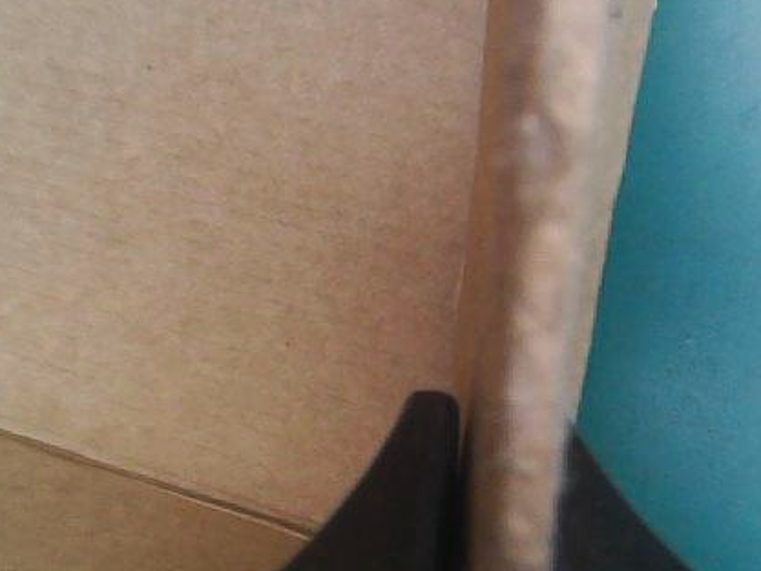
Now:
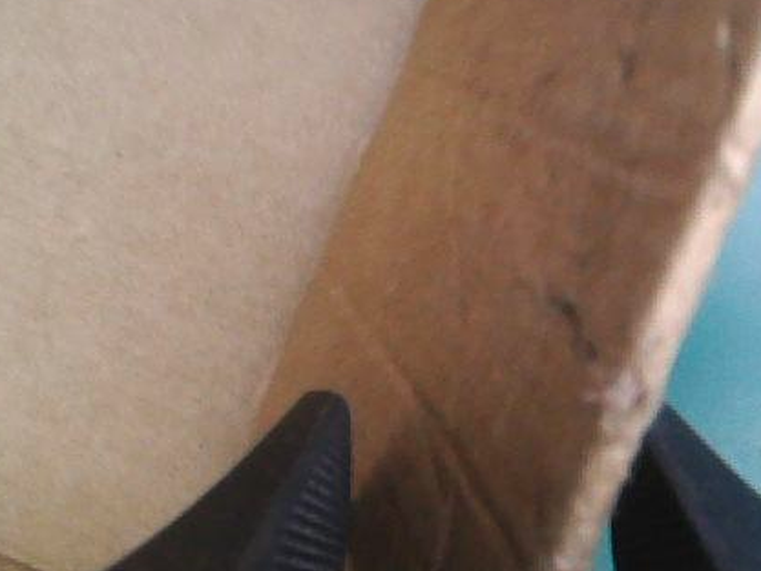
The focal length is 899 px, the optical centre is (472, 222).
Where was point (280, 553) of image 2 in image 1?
on the gripper
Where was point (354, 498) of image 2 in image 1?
on the gripper
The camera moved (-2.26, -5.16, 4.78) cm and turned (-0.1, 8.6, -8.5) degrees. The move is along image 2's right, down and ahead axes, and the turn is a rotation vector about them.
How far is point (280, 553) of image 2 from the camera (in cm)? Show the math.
In image 1: it moves with the camera, so can't triangulate
Depth ≈ 8.5 cm
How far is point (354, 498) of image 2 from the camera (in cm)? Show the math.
In image 1: it moves with the camera, so can't triangulate
Depth ≈ 12.8 cm
